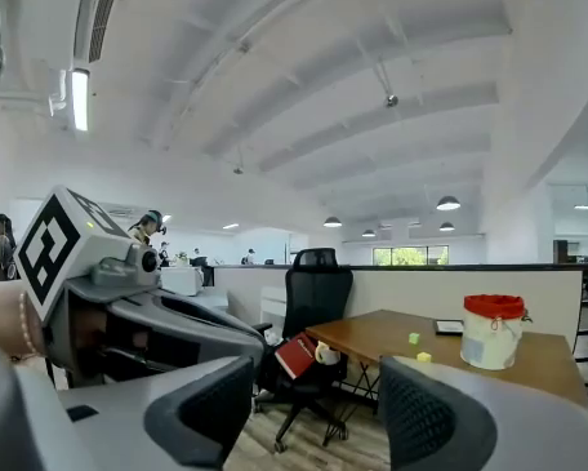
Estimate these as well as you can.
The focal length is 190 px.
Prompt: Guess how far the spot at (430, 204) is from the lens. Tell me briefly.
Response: Estimated at 550 cm.

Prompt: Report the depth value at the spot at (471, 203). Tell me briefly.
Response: Somewhere near 457 cm.

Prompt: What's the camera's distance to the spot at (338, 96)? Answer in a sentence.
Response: Its depth is about 293 cm.

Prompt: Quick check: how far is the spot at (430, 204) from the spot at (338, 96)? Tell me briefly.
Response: Close to 466 cm.

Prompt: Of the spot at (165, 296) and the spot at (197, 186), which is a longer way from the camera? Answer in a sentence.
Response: My answer is the spot at (197, 186).

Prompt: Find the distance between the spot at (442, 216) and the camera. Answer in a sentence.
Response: It's about 524 cm away.

